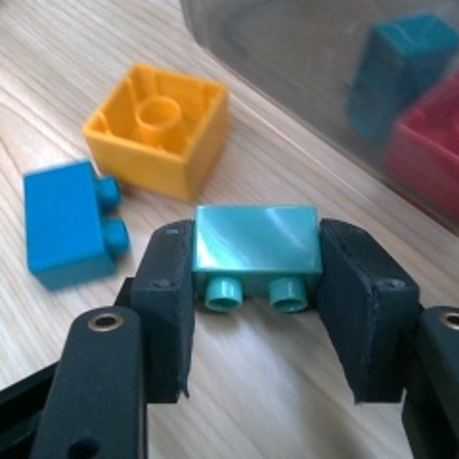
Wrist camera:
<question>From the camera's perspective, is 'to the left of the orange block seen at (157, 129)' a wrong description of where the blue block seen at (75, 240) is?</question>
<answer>no</answer>
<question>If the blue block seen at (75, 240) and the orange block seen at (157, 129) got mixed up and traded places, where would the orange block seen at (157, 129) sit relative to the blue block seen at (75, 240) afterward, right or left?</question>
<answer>left</answer>
